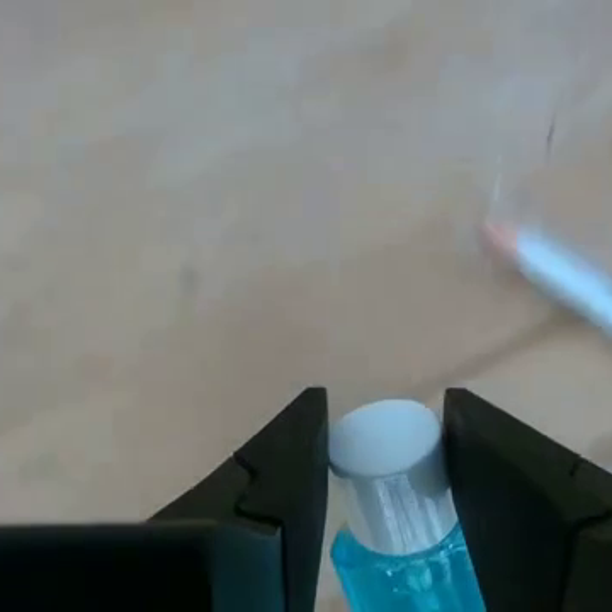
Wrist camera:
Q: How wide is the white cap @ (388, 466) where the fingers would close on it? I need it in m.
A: Around 0.018 meters.
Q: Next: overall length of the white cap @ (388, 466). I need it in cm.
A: Around 2.9 centimeters.
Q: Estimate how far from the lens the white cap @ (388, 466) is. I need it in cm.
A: Around 9.6 centimeters.
